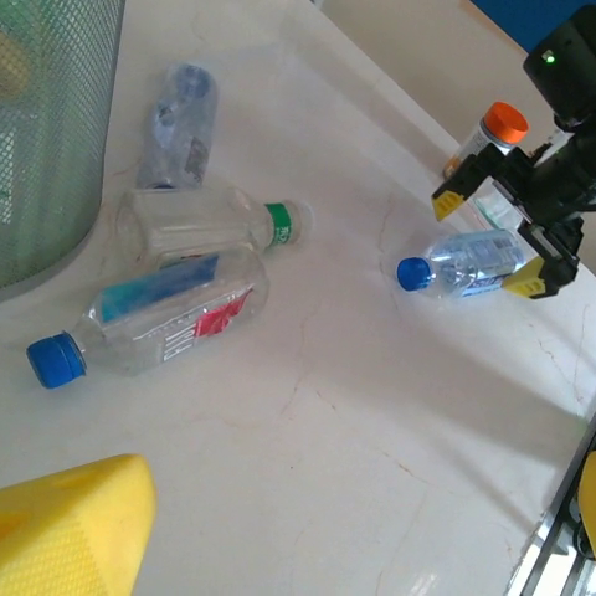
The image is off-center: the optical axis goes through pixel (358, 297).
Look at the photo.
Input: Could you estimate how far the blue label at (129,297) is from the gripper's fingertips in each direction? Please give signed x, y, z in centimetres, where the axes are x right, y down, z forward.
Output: (-15.0, -3.5, 22.3)
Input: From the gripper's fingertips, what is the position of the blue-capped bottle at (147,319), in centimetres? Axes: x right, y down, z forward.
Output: (-13.8, -2.0, 22.1)
